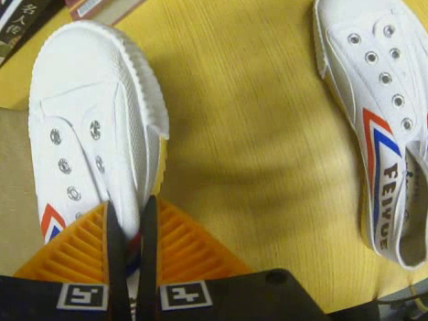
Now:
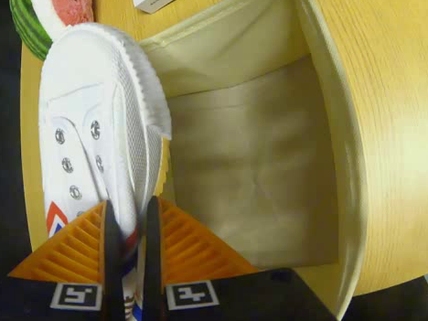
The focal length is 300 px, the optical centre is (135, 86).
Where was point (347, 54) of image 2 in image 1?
hidden
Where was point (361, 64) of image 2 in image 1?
hidden
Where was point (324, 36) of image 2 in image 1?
out of view
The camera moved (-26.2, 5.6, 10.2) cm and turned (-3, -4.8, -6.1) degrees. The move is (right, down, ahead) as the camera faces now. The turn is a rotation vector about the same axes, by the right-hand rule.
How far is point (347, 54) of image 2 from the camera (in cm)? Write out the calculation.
Same point in image 1: hidden, so can't triangulate
Estimated depth ≈ 27.2 cm
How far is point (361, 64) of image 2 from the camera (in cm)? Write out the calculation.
Same point in image 1: hidden, so can't triangulate
Estimated depth ≈ 26.0 cm
